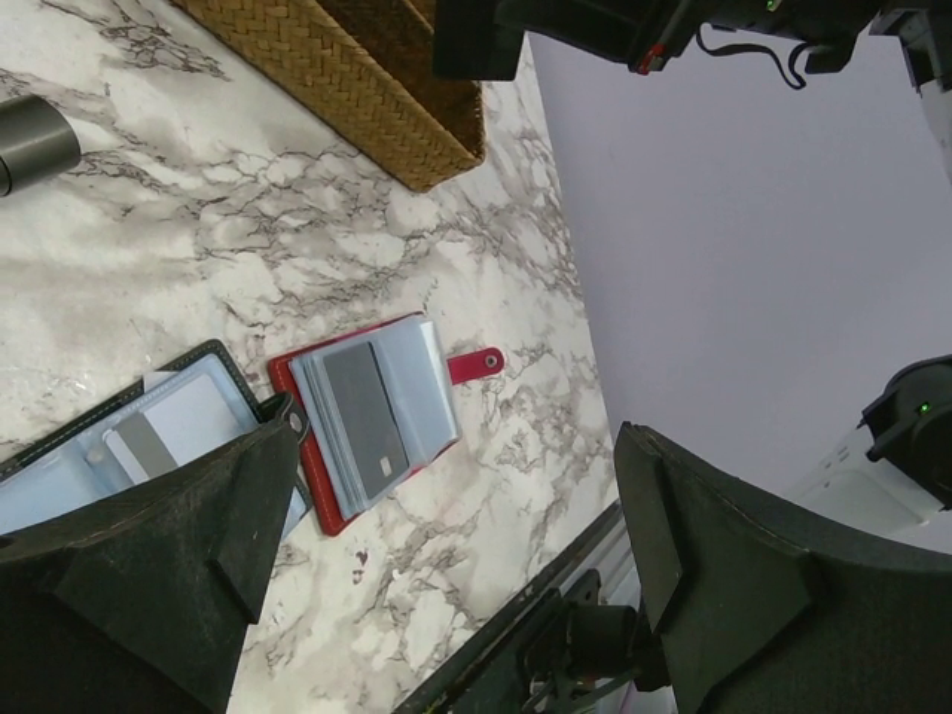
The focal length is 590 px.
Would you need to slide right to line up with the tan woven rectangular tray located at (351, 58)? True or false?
False

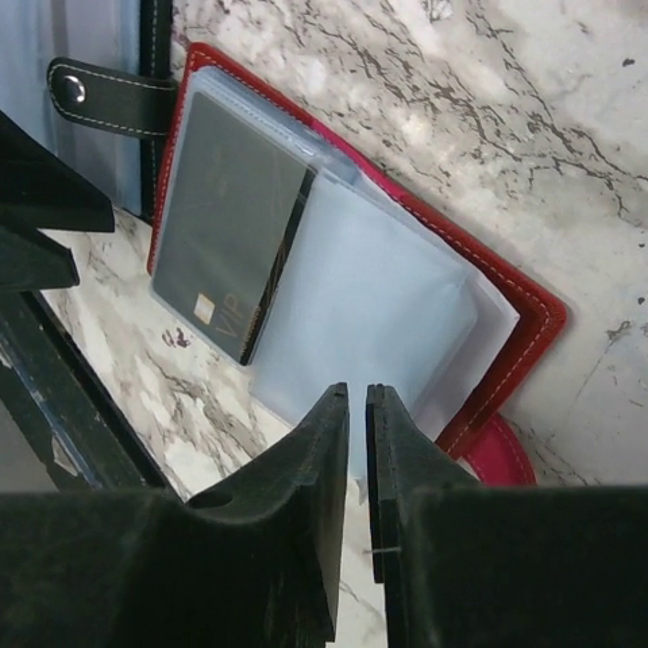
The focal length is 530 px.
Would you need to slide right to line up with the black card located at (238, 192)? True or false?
False

